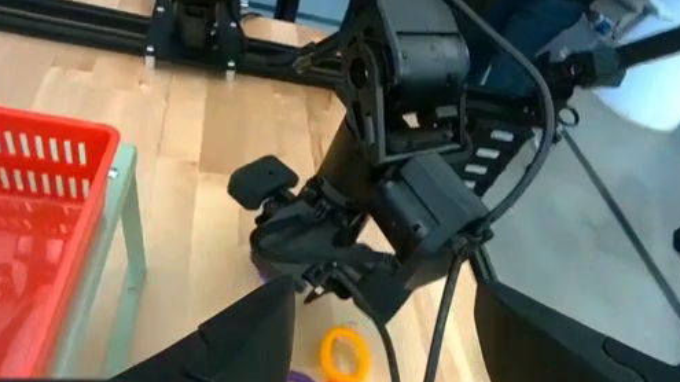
Measure how far point column 486, row 55 and point column 504, row 263 are from each other.
(A) 275 cm
(B) 63 cm
(C) 131 cm
Answer:
(C) 131 cm
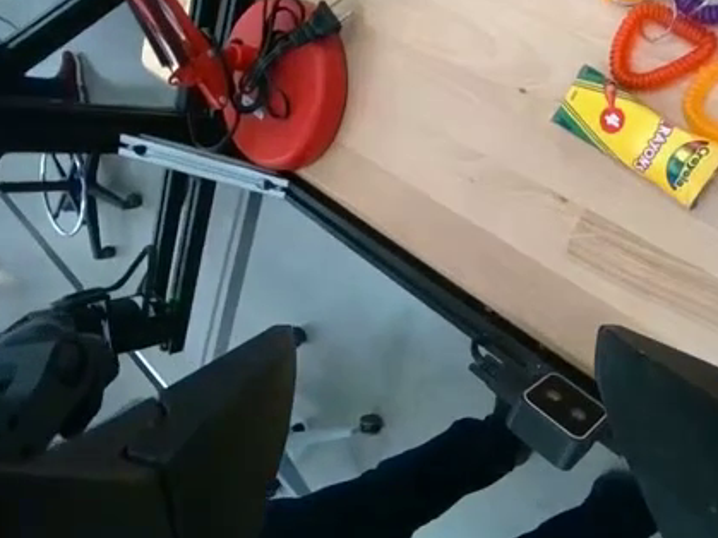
Measure how far point column 103, row 28 and point column 9, row 170 are from each other.
(A) 128 cm
(B) 252 cm
Answer:
(A) 128 cm
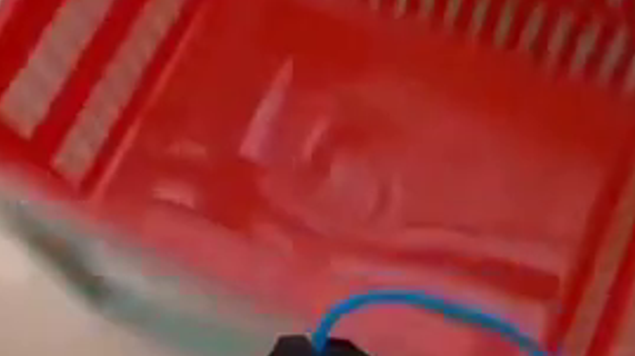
Measure how far point column 270, row 192 and point column 93, row 119 are from each other.
(A) 8 cm
(B) 5 cm
(C) 14 cm
Answer:
(B) 5 cm
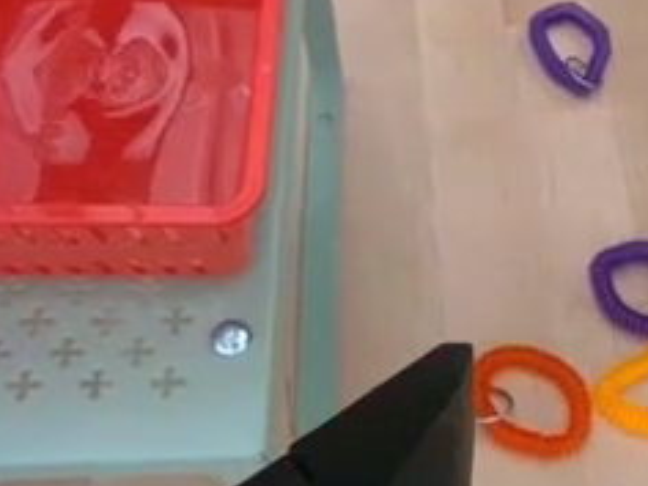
Measure how far point column 385, row 15 and point column 86, row 361 are from each other.
(A) 31 cm
(B) 16 cm
Answer:
(A) 31 cm
